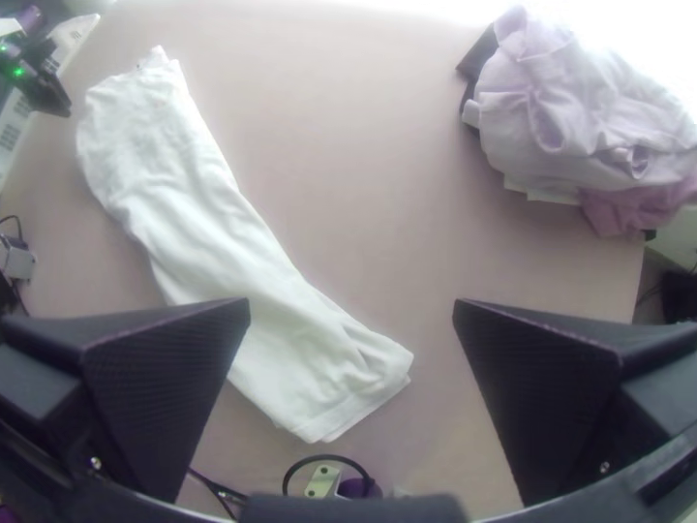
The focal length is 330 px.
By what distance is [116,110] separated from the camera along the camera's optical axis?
0.388m

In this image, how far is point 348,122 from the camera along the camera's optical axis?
37.6 cm

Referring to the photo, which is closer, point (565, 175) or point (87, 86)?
point (565, 175)

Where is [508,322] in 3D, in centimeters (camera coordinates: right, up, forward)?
(4.0, -1.6, 7.6)

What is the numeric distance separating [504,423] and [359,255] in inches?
11.18

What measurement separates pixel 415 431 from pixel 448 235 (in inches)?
8.56

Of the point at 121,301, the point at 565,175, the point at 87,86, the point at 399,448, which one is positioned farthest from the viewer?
the point at 87,86

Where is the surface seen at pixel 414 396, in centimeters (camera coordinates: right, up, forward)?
(6.9, -14.5, 32.9)

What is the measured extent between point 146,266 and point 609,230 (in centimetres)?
58.4

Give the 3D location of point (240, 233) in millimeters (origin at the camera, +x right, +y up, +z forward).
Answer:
(-119, 29, 352)

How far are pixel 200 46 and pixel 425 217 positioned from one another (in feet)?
1.477

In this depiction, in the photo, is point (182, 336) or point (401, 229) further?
point (401, 229)

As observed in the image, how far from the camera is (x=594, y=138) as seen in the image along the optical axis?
0.234 metres

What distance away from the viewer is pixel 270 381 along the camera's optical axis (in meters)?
0.315

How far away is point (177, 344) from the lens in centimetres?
6.8

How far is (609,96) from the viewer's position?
236 mm

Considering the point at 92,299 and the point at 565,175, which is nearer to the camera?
the point at 565,175

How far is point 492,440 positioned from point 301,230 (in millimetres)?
324

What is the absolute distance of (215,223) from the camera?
354mm

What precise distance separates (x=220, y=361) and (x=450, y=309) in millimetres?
287

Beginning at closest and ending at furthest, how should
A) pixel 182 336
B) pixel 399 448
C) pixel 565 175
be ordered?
pixel 182 336
pixel 565 175
pixel 399 448

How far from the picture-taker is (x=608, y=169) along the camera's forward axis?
0.245 meters

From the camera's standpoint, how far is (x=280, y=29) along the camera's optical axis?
41.0 centimetres
